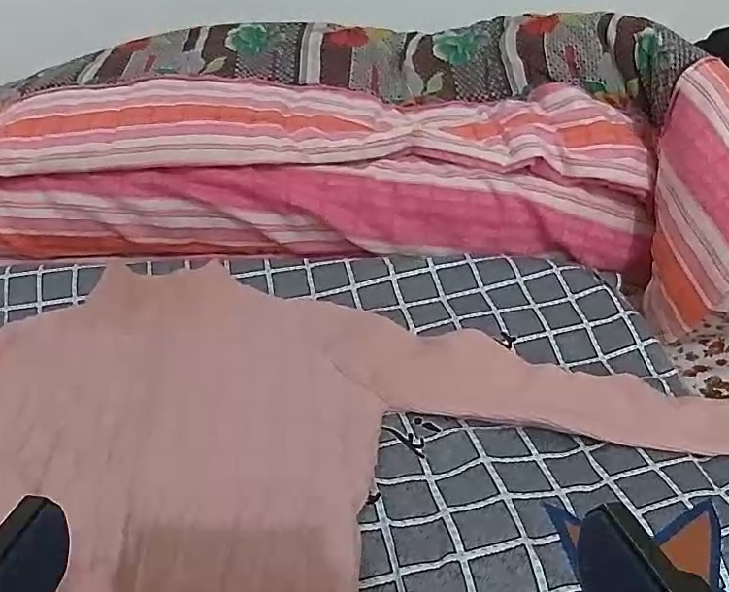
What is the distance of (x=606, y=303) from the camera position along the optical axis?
57.9cm

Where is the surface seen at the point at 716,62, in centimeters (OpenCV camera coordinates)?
(40.8, -27.3, 56.7)

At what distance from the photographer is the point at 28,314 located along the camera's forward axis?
569 millimetres

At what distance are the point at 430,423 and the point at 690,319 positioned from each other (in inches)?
12.28

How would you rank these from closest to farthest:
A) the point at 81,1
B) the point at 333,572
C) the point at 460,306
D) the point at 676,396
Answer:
the point at 333,572
the point at 676,396
the point at 460,306
the point at 81,1

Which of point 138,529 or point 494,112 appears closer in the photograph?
point 138,529

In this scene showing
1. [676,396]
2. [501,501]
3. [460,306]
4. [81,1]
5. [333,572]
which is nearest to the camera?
[333,572]

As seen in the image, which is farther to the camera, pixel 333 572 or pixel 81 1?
pixel 81 1

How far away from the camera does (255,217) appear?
65.3 cm

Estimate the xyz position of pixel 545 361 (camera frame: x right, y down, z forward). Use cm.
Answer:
(16.8, 5.9, 53.6)

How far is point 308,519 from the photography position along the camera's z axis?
13.37 inches

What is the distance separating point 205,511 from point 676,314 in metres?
0.489

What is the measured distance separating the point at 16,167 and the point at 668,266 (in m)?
0.748

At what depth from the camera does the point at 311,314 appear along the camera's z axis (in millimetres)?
576

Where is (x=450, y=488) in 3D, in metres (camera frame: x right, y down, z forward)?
(0.058, 0.126, 0.378)

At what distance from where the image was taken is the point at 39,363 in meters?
0.485

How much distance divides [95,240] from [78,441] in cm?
32.8

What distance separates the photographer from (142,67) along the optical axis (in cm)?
71.7

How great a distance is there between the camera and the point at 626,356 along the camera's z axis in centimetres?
53.3

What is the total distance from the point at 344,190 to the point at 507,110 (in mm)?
233

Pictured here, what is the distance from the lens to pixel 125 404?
17.38 inches

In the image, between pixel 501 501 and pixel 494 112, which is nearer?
pixel 501 501

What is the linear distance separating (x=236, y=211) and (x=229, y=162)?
5.5 cm
